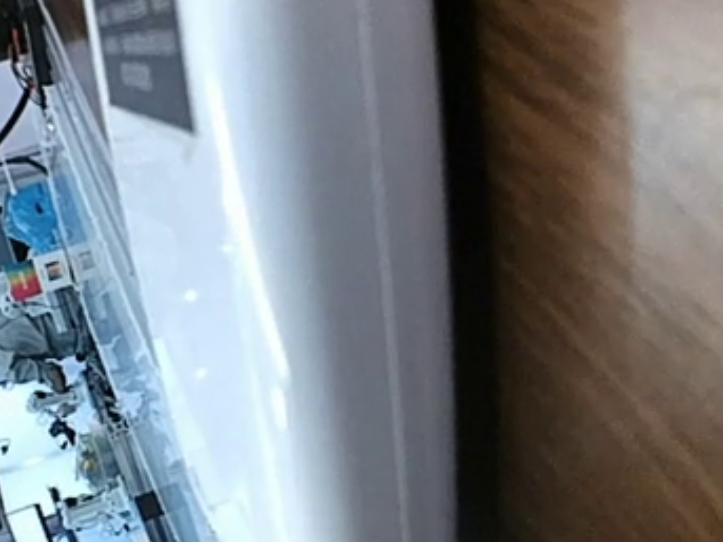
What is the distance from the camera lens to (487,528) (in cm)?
7.0

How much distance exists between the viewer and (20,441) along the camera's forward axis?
3.734m

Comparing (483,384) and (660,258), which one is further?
(483,384)

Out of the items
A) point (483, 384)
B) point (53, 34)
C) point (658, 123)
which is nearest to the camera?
point (658, 123)

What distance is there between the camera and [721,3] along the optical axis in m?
0.029

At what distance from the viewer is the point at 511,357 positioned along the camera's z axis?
5.7cm

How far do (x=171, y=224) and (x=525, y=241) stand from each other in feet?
0.106

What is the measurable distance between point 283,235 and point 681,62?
24 millimetres

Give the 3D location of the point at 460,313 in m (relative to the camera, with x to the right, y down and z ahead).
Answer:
(0.009, 0.004, 0.063)

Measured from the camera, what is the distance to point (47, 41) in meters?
0.358

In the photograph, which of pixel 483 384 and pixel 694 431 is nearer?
pixel 694 431

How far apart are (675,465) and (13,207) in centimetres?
93.7

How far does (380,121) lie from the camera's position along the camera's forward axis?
41mm

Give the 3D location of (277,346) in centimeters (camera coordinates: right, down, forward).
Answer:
(-0.5, 0.5, 4.5)

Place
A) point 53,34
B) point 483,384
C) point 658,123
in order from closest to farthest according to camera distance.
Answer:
point 658,123, point 483,384, point 53,34

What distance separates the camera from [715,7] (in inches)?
1.16

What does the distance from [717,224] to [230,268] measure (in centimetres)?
3.0

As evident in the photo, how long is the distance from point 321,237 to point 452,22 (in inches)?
0.76

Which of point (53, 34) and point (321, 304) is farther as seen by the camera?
point (53, 34)

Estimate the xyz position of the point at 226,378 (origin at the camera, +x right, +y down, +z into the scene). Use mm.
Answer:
(-11, 9, 57)

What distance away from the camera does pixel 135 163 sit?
0.245 ft

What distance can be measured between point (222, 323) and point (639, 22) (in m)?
0.036

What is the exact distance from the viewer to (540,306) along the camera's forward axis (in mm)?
51
